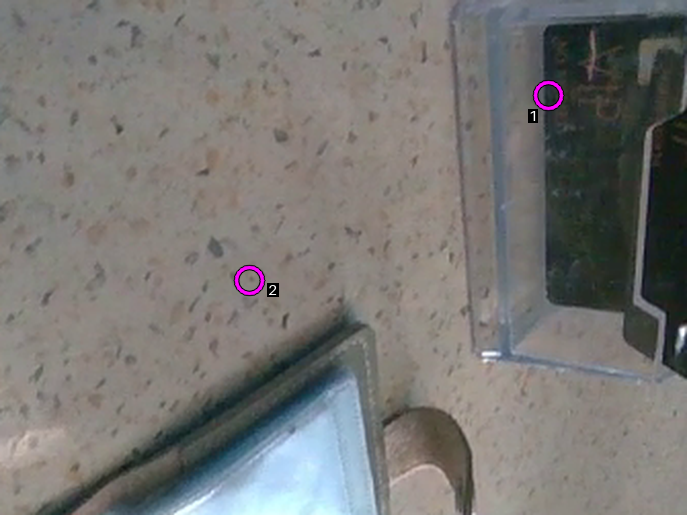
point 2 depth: 16.9 cm
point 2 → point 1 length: 9.2 cm
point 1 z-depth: 20.9 cm
